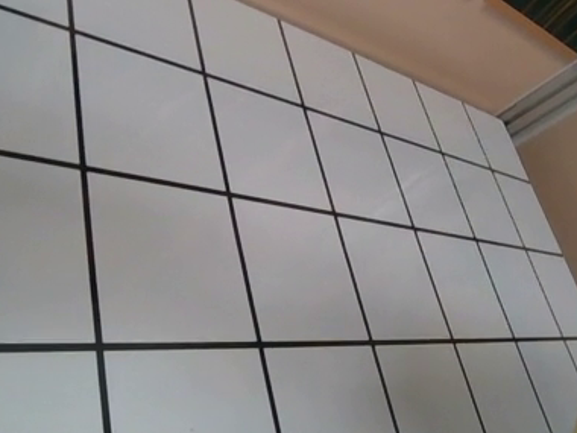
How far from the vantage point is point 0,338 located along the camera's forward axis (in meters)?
0.255

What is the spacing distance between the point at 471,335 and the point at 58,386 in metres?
0.352

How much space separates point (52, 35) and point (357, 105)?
292 mm

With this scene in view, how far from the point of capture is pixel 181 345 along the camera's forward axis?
314 mm

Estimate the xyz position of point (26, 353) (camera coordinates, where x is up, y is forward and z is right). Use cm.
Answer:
(-6.0, 25.9, -11.5)

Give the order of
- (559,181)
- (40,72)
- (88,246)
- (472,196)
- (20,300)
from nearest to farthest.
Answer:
(20,300) < (88,246) < (40,72) < (472,196) < (559,181)

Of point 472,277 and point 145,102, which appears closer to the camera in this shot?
point 145,102

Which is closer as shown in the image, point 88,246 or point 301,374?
point 88,246

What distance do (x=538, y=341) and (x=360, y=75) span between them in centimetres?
30.6

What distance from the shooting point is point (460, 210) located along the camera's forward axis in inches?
23.62

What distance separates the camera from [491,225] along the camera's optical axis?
0.628 meters

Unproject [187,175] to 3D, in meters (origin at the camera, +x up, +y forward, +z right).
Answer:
(0.026, 0.373, -0.063)

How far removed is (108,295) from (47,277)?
0.031 meters

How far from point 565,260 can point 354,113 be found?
16.18 inches

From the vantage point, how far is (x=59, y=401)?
10.21 inches

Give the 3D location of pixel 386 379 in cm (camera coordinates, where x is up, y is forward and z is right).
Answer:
(-10.9, 40.8, 6.6)

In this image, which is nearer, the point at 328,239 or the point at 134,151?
the point at 134,151

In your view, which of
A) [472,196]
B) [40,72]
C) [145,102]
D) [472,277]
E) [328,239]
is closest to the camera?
[40,72]

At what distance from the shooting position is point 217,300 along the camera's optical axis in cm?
34.5

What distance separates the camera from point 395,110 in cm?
60.5

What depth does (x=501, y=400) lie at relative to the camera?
19.26 inches

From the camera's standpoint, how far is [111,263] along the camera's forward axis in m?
0.309

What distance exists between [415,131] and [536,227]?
20.9 centimetres
